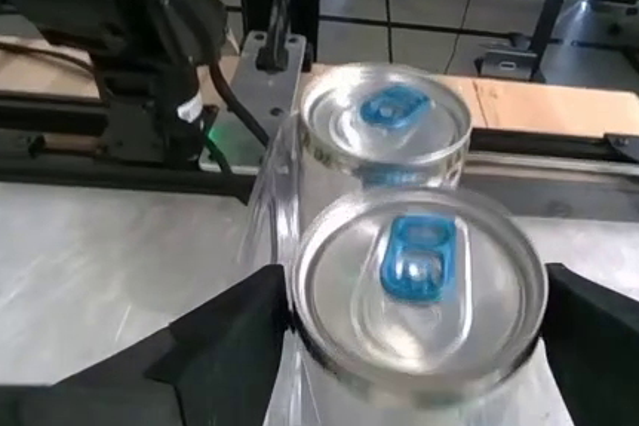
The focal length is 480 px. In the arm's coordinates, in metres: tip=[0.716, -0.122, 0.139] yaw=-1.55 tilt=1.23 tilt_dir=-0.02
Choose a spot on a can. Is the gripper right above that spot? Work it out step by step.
Can: at (415, 290)
Where the gripper would land: (416, 283)
Offset right in the image ≈ -0.003 m
Offset up in the image ≈ -0.011 m
Image right, in the arm's axes = (cos(yaw), sin(yaw)) = (cos(-1.55), sin(-1.55)) = (0.021, -1.000)
Image up, in the arm's axes = (-sin(yaw), cos(yaw)) = (1.000, 0.021)
Move = offset right × image right + offset up × image up = -0.003 × (0.021, -1.000) + (-0.011) × (1.000, 0.021) = (-0.011, 0.003) m
New position = tip + move = (0.716, -0.122) + (-0.011, 0.003) = (0.705, -0.119) m
Length of the move = √((-0.011)² + 0.003²) = 0.011 m
Lined up (within 0.02 m)? 0.011 < 0.02, so yes
